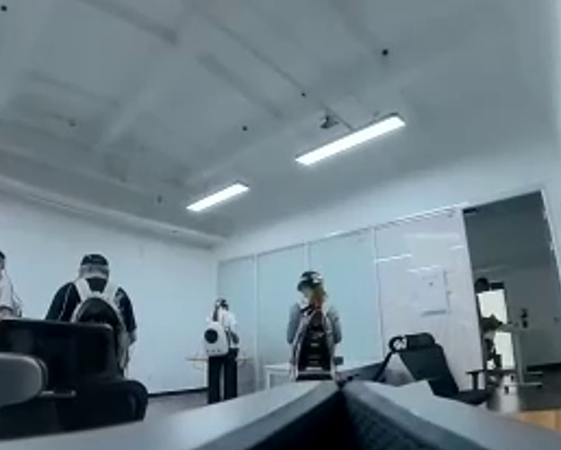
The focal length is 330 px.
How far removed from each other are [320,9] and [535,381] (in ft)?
18.303

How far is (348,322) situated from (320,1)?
345.2cm

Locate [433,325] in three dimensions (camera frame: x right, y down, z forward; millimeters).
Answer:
(1589, 1080, 3102)

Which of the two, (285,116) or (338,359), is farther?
(285,116)

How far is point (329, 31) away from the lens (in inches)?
106.59

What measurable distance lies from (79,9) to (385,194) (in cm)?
383.6

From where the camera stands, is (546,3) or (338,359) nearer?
(546,3)

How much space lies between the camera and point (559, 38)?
3.314 feet

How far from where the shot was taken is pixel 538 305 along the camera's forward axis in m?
4.388

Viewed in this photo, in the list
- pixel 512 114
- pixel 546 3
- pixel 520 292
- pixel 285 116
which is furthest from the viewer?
pixel 520 292

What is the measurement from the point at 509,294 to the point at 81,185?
726.4 cm

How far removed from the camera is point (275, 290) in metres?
4.805

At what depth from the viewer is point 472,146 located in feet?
10.395

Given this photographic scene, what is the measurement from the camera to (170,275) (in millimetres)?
5431

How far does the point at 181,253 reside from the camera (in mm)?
5625

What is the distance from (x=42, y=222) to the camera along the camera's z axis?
4.470m

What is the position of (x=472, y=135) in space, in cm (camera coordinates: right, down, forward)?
(214.4, -102.4, 317.7)

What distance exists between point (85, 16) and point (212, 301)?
4.530 m

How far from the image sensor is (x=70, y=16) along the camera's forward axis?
259.8cm

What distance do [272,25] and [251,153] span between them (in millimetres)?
2098

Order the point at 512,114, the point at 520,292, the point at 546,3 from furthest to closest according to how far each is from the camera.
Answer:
1. the point at 520,292
2. the point at 512,114
3. the point at 546,3

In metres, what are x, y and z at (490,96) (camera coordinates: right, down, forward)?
(2.369, -1.505, 3.090)
